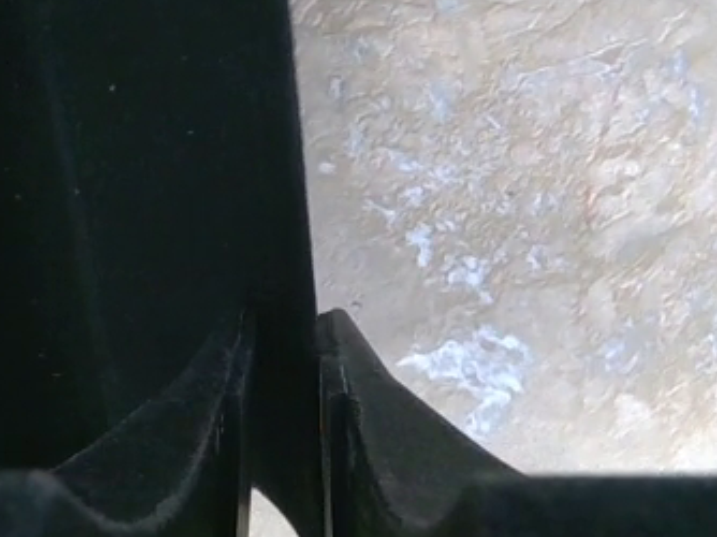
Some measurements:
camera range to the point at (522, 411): 0.210 metres
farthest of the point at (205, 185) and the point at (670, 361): The point at (670, 361)
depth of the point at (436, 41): 0.175 metres
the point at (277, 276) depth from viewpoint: 0.171 metres
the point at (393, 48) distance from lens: 0.172 metres
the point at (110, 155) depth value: 0.156 metres
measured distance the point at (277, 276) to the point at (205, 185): 0.024 metres
